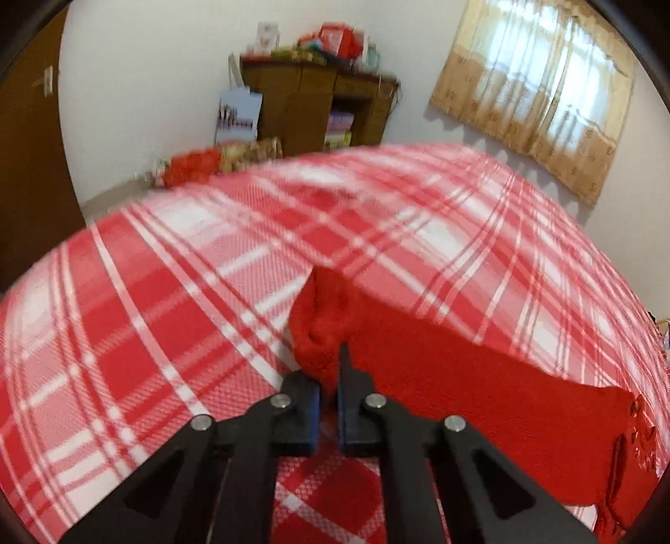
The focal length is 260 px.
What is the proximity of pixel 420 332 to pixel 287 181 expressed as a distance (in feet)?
0.632

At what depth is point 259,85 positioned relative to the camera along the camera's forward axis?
1.145 metres

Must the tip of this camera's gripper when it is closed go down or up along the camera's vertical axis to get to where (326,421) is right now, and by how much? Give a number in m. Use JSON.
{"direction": "down", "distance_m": 0.028}

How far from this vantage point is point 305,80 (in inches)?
41.14

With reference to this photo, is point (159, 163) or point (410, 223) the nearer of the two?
point (410, 223)

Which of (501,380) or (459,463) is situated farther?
(501,380)

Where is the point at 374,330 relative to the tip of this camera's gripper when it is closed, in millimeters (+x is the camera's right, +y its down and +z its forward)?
(28, -9, 15)

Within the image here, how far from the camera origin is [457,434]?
0.197 ft

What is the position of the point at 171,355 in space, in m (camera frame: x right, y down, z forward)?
(-0.081, 0.036, 0.112)

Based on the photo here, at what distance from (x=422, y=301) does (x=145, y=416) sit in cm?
18.6

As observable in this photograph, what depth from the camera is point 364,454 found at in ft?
0.218

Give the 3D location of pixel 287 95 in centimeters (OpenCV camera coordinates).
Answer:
(-21.8, -103.2, 109.4)

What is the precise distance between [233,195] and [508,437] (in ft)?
0.955

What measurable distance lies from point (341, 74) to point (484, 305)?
1.610m

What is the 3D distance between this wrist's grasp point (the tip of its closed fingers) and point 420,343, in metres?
0.059

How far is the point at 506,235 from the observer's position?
0.980ft

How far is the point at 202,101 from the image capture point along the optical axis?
115.7 centimetres

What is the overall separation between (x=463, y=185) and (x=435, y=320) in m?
0.334

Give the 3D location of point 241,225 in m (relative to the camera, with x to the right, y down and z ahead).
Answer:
(-0.068, -0.048, 0.191)

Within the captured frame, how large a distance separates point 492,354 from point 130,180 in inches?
71.23

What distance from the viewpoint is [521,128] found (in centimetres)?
112.9

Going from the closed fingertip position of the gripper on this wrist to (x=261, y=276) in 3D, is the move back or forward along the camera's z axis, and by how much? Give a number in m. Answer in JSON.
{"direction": "forward", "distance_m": 0.030}

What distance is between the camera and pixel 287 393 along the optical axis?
0.281ft

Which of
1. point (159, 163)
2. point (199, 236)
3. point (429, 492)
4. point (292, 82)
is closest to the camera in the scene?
point (429, 492)

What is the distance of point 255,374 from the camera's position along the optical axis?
118 millimetres

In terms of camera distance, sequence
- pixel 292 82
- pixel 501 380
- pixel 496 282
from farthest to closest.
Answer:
pixel 292 82
pixel 496 282
pixel 501 380
